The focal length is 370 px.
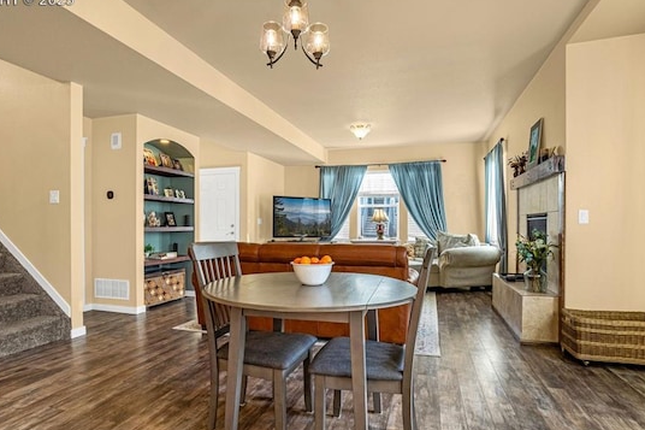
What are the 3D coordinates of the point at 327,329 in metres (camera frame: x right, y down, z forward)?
(0.04, 0.99, 3.21)

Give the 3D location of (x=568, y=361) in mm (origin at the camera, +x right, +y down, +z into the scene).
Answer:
(1901, 1138, 2939)

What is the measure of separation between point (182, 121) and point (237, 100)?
928 mm

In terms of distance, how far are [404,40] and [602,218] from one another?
7.24ft

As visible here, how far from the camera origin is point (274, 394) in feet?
5.71

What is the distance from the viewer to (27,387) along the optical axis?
7.82 feet

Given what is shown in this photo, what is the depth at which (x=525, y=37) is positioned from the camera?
3266 millimetres

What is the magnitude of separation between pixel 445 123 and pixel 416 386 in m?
4.48

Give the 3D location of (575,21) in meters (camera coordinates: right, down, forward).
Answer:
(1.95, -1.50, 2.98)

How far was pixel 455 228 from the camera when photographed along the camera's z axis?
728cm

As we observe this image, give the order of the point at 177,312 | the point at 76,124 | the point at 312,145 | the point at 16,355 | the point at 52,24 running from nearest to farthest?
the point at 52,24, the point at 16,355, the point at 76,124, the point at 177,312, the point at 312,145

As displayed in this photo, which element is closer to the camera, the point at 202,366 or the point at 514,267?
the point at 202,366

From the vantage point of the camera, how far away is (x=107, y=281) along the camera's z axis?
4534 mm

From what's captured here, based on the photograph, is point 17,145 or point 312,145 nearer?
point 17,145

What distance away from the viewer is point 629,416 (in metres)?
2.13

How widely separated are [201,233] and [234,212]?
0.82 metres

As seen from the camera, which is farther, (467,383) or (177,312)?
(177,312)

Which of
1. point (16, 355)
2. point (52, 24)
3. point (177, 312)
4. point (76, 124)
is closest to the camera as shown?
point (52, 24)

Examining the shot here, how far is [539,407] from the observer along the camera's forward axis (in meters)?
2.21

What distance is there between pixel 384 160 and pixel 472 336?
4769mm

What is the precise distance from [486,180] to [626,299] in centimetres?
376

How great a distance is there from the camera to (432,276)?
5913mm

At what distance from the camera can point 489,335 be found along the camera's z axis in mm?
3598
